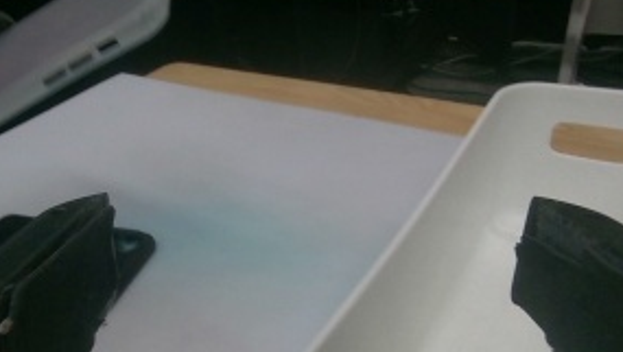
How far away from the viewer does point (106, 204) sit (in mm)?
86

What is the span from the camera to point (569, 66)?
1.599m

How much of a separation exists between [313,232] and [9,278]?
0.950ft

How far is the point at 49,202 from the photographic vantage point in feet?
1.385

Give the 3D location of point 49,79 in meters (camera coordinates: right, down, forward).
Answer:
(-0.100, -0.037, 0.174)

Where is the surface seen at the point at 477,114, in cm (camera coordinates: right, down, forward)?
(16.5, -6.1, 49.6)

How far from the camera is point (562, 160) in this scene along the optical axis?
295 mm

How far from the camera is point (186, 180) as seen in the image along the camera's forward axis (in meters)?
0.423

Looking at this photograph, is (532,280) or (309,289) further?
(309,289)

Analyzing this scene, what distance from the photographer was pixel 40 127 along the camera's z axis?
564mm

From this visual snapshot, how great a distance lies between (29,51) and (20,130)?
454 millimetres

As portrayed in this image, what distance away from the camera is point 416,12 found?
6.282 ft

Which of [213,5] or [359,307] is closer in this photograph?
[359,307]

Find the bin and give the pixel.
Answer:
(506, 261)

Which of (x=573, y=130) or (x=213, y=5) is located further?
(x=213, y=5)

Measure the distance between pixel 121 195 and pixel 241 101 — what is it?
18.8cm

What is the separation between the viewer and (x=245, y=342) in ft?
0.891

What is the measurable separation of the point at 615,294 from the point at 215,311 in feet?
0.830
